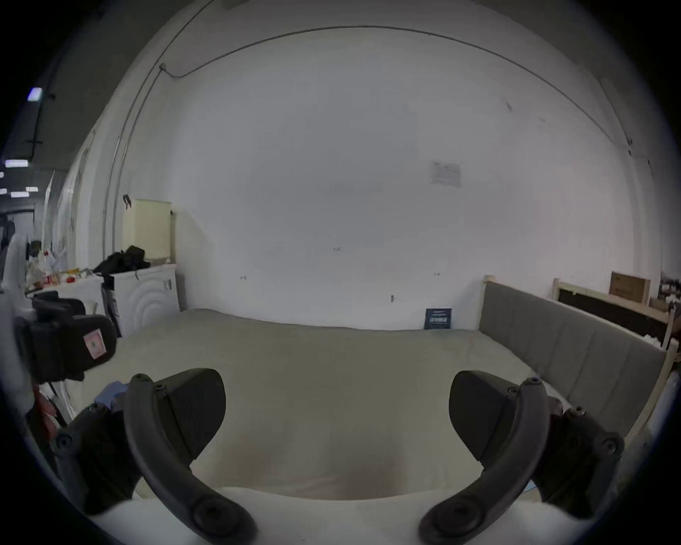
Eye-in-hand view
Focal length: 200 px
distance camera to point (278, 328): 1097 mm
point (310, 101) distance from viewpoint: 1049 mm
point (199, 126) range from camera: 1147 mm
